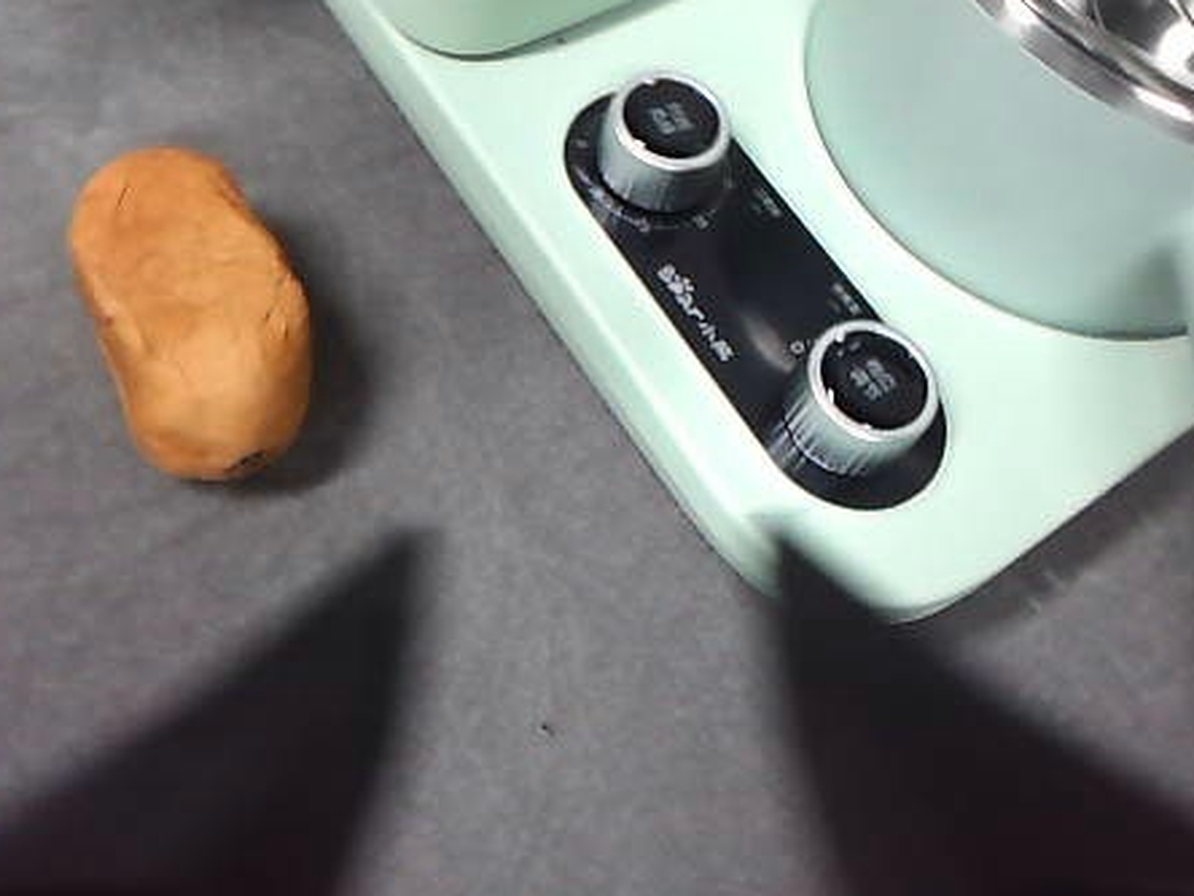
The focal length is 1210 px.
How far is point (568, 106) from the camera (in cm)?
33.9
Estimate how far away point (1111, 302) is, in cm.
31.5
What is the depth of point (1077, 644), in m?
0.345
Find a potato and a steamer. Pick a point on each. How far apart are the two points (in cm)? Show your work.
Potato: at (194, 310), depth: about 30.1 cm
Steamer: at (1028, 138), depth: about 28.4 cm
Offset across the image: about 20.4 cm
Depth offset = 30.1 - 28.4 = 1.7 cm
Distance = sqrt(offset across the image^2 + depth offset^2) = sqrt(20.4^2 + 1.7^2) = 20.5 cm
